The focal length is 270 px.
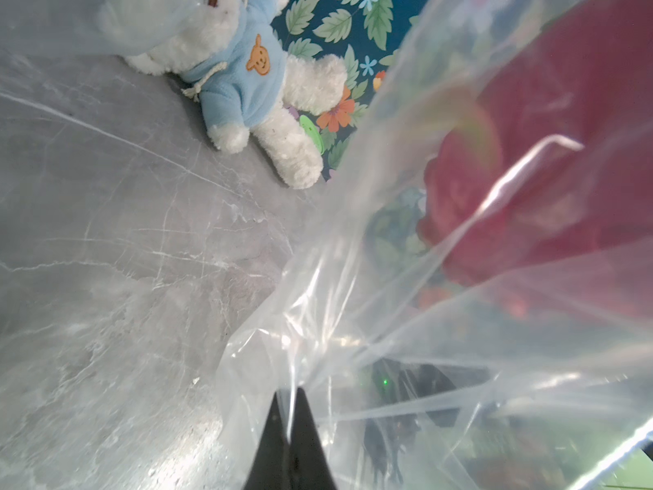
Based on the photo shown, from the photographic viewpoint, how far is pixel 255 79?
314 millimetres

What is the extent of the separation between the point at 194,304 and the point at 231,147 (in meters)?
0.177

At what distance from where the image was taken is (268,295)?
12.45 inches

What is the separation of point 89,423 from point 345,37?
62.1 centimetres

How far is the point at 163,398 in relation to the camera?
0.184 metres

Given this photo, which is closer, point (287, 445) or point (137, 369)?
point (287, 445)

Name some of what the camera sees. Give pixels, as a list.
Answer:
- film [573,169]

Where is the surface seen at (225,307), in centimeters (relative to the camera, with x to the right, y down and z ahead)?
(-10.0, 5.7, 25.7)

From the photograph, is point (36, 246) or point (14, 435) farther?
point (36, 246)

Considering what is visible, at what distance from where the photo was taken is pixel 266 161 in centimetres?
41.1

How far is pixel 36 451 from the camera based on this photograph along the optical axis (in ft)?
0.406

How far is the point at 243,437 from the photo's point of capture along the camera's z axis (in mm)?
227

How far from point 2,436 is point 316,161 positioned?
38.6 cm

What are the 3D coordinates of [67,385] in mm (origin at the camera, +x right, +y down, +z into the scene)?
(-151, 77, 142)

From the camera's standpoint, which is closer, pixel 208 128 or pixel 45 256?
pixel 45 256

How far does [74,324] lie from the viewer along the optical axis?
0.154 metres

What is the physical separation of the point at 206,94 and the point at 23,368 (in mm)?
282

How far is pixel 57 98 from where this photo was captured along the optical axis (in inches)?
7.35
